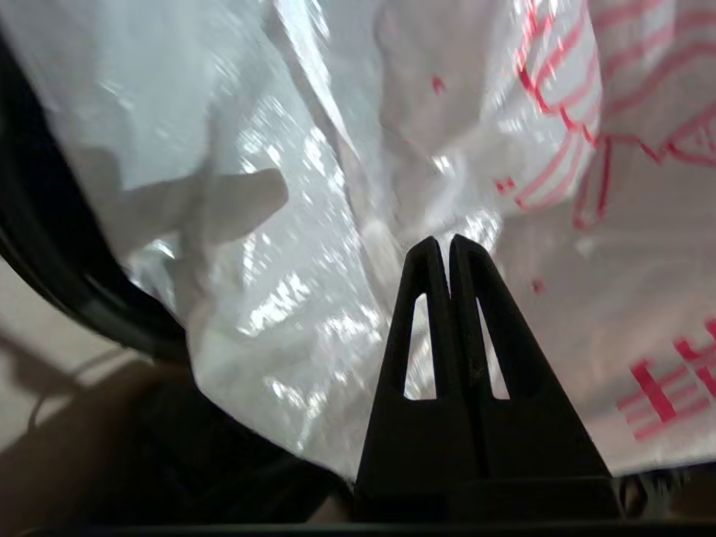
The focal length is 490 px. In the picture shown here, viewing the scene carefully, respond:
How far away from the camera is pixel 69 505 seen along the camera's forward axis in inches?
20.97

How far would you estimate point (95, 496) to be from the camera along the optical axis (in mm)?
546

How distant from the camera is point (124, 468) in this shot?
1.827ft

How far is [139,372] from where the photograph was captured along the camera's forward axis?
53.3 centimetres

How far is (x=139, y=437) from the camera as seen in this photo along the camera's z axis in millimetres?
555

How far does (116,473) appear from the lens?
0.554m
